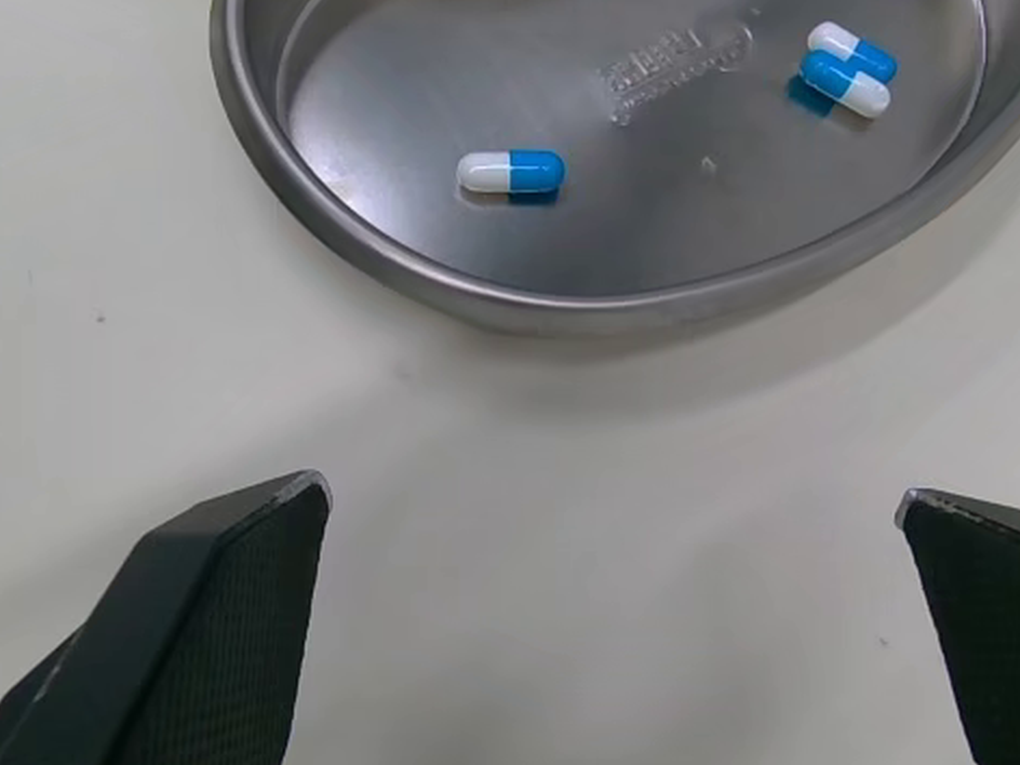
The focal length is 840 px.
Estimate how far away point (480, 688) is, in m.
0.140
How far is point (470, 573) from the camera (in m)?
0.149
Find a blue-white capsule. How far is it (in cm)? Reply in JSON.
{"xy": [511, 173], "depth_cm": 16.5}
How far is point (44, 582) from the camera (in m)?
0.147
